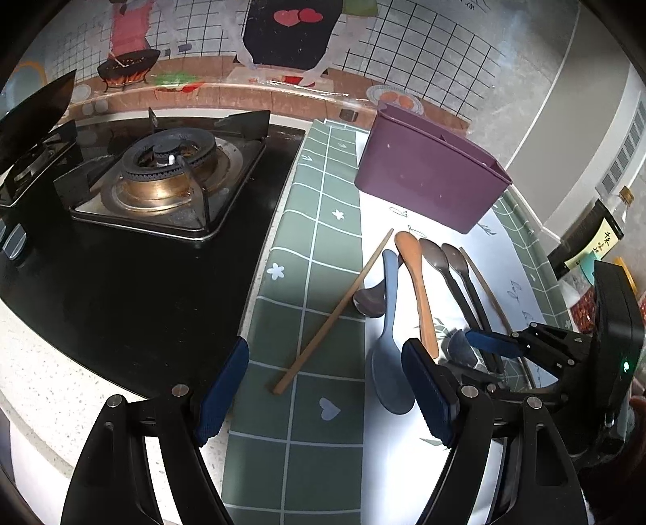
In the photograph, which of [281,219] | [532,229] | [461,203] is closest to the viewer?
[281,219]

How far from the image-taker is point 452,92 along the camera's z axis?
342mm

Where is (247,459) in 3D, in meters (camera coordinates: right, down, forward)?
(-0.044, 0.108, 0.109)

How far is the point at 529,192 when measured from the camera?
0.371 m

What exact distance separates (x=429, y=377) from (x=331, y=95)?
483 millimetres

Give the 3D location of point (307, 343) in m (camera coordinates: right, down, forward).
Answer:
(-0.011, 0.048, 0.166)

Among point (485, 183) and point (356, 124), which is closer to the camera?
point (485, 183)

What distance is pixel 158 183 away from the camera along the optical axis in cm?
19.0

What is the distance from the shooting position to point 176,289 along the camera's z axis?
16.1 centimetres

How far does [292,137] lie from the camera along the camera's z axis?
0.344 m

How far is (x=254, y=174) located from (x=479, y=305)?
290mm

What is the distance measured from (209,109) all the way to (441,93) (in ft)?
1.511

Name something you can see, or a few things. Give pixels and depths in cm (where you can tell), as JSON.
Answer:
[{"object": "cartoon cooking mural", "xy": [282, 36]}, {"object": "green checked mat", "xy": [306, 282], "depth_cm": 19.5}, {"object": "white-tiled wall", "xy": [436, 53]}, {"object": "black glass gas hob", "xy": [161, 258]}]

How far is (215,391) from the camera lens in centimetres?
7.0

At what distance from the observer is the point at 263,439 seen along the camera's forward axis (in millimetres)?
120

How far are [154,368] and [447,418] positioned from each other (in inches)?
6.41

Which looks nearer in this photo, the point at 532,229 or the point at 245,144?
the point at 245,144

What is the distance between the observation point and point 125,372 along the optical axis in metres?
0.115
